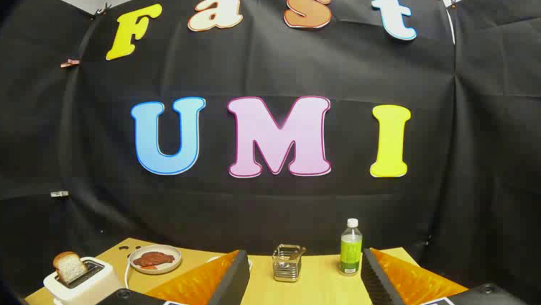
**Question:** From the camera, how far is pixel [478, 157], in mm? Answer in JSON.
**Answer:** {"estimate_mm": 649}

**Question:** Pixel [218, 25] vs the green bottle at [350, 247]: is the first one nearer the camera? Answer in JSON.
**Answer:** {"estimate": false}

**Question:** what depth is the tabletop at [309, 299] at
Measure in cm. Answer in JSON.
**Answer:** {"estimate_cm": 49.6}

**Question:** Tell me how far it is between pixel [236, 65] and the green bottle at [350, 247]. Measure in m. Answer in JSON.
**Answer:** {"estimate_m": 0.793}

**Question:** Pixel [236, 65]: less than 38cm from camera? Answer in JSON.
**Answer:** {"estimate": false}

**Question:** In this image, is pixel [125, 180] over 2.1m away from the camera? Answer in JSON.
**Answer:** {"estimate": false}

